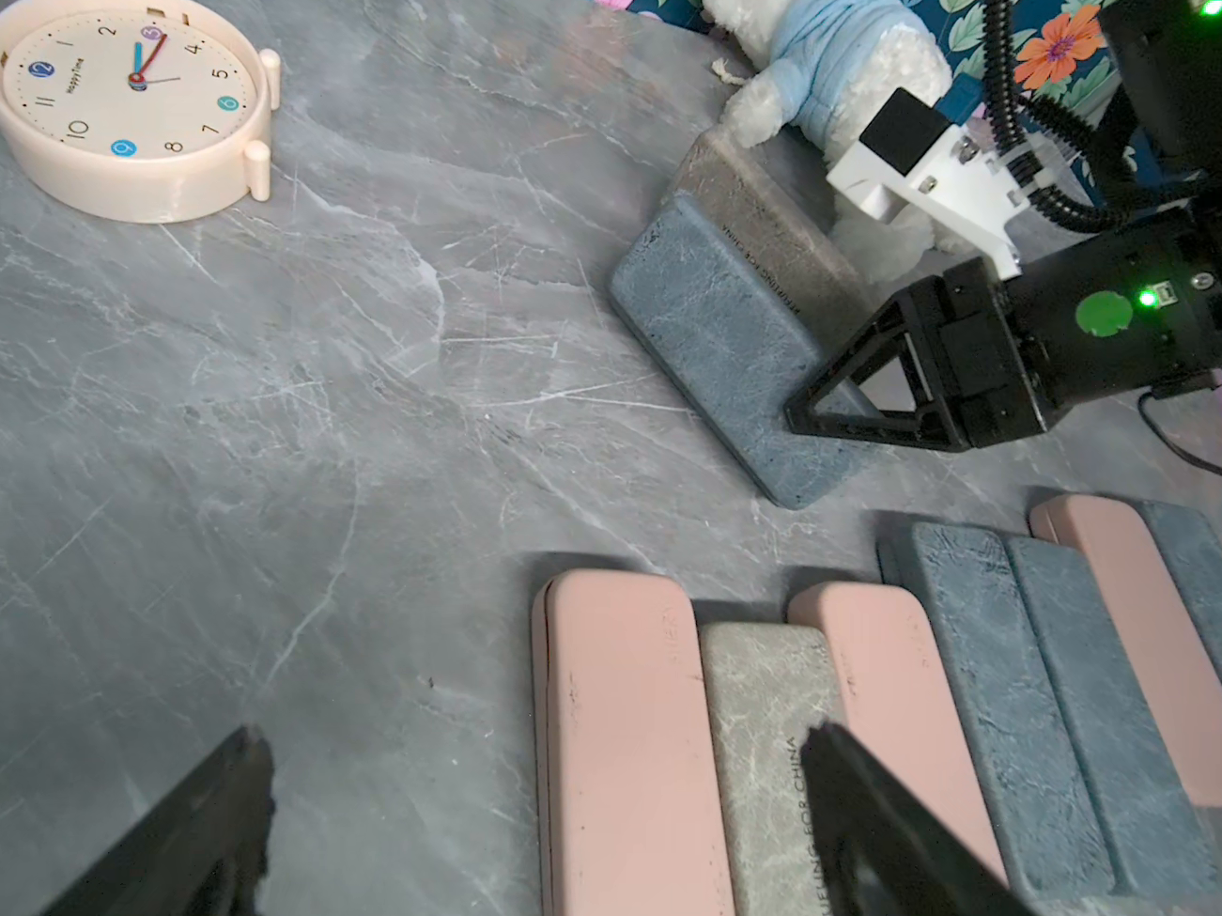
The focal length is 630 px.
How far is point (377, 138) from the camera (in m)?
0.40
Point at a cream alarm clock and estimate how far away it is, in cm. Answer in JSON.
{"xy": [132, 96], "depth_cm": 31.5}
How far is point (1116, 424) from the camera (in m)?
0.51
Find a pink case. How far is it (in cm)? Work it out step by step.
Pixel: (626, 777)
Endpoints: (539, 769), (713, 762)
Apparent size = √((713 - 539)² + (769 - 762)²) = 174 px
Actual size ≈ 7.0 cm
Depth = focal length · actual size / apparent size = 630 · 7.0 / 174 = 25.3 cm
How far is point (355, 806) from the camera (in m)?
0.23
